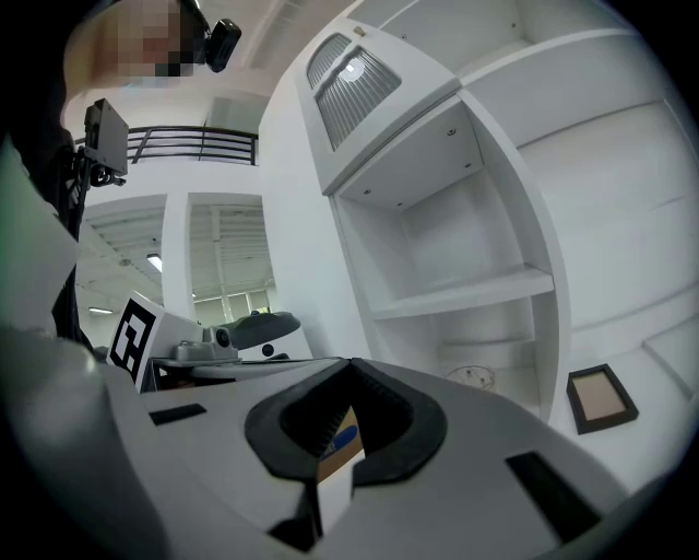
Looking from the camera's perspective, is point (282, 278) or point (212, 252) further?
point (212, 252)

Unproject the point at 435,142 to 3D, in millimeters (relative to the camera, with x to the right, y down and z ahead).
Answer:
(132, -215, 200)

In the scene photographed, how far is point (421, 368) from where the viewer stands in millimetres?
356

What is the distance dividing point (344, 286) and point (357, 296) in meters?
0.460

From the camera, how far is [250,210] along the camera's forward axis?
1.988 meters

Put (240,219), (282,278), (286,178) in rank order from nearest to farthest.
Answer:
1. (286,178)
2. (282,278)
3. (240,219)

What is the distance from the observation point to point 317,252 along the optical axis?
90.2cm

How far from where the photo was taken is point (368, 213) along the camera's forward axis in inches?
13.87

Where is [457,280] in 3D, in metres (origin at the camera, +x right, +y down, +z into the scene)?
(0.271, 0.004, 0.384)

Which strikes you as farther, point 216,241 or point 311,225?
point 216,241

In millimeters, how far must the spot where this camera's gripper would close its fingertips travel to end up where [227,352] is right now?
118

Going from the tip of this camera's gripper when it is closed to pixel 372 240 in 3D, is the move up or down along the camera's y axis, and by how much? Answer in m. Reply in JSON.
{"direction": "up", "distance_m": 0.134}

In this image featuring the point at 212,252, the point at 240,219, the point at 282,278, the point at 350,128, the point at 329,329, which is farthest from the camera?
the point at 212,252

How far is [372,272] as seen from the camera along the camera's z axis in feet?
1.039

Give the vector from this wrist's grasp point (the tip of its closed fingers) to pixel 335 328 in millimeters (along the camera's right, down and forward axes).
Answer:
(-78, 212, 750)

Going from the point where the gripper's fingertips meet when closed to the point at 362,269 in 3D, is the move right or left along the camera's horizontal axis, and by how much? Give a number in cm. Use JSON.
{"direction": "right", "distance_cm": 2.6}

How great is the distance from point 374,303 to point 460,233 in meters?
0.284

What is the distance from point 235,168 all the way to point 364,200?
2.031m

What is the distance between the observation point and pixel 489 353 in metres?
0.321

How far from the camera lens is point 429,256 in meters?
0.429

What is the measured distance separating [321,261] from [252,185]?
1.504m

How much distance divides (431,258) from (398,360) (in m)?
0.279

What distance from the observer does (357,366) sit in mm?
97

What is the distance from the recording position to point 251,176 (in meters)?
1.558

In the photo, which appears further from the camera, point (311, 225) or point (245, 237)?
point (245, 237)

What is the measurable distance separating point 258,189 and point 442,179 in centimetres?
195.1

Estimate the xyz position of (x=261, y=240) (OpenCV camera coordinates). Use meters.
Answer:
(-1.712, -0.737, 2.869)
